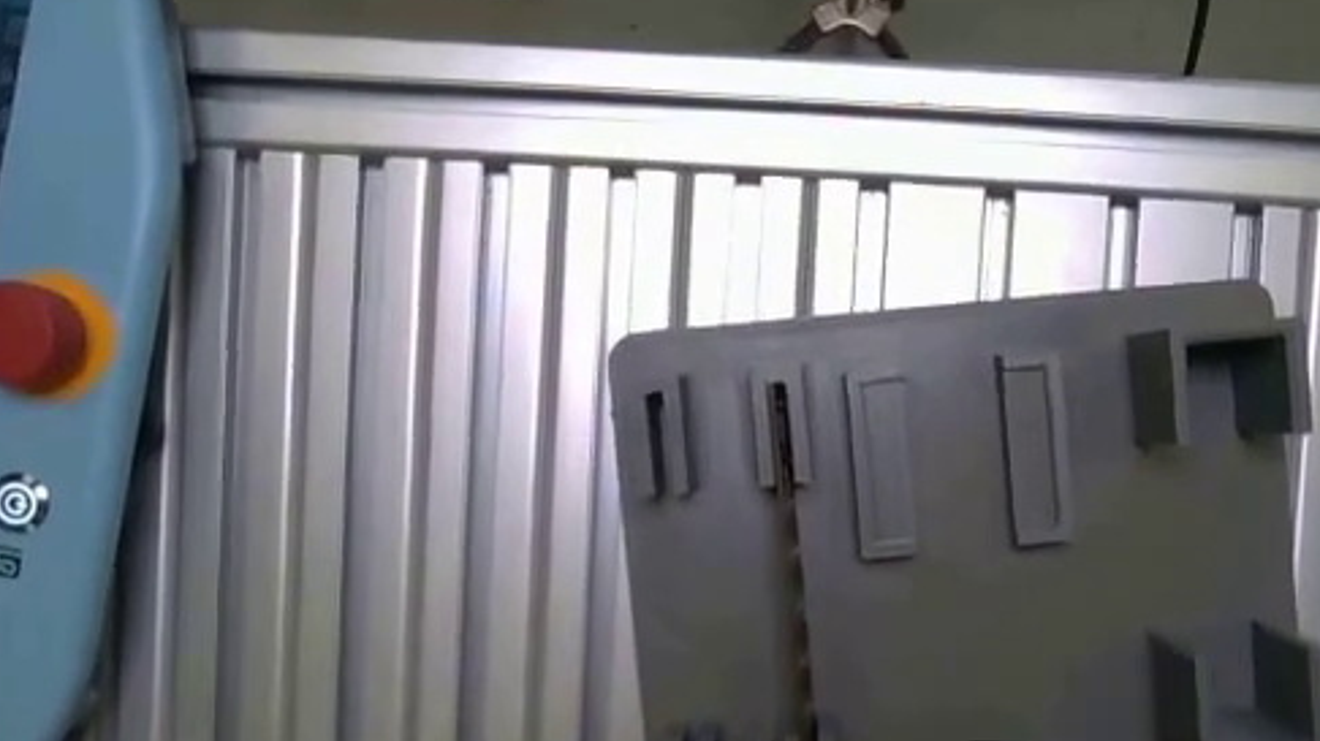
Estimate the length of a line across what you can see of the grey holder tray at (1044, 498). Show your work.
Actual span ≈ 20.4 cm
Edges: (642, 675), (1294, 616)
Span in the image = √((1294 − 642)² + (675 − 616)²) = 655 px
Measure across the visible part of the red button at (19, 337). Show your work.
Actual span ≈ 2.9 cm
Edges: (19, 283), (19, 389)
Span in the image = 389 − 283 = 106 px
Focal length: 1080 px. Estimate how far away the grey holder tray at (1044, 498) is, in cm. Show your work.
Depth = focal length × actual span / span in the image = 1080 × 20.4 / 655 = 33.6 cm
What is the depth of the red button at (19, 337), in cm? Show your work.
Depth = focal length × actual span / span in the image = 1080 × 2.9 / 106 = 29.5 cm
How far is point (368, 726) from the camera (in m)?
0.342
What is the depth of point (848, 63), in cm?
33.6
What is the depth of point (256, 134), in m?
0.337
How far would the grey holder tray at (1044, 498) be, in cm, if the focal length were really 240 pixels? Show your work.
Depth = focal length × actual span / span in the image = 240 × 20.4 / 655 = 7.5 cm
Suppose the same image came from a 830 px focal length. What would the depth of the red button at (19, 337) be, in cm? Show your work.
Depth = focal length × actual span / span in the image = 830 × 2.9 / 106 = 22.7 cm
